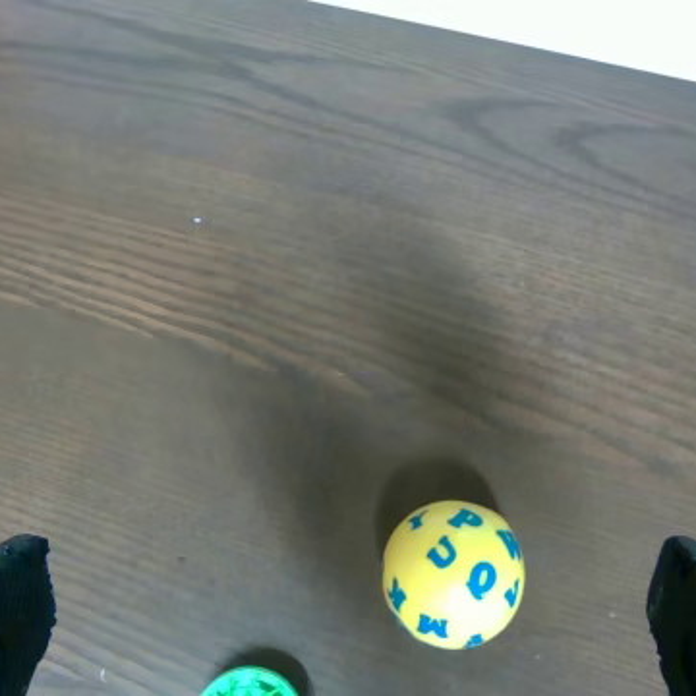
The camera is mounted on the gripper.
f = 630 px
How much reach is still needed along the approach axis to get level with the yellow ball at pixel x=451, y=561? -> ~12.9 cm
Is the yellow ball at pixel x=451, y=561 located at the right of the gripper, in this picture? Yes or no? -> yes
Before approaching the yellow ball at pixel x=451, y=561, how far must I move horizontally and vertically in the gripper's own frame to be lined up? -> right by 4.7 cm, then down by 12.6 cm
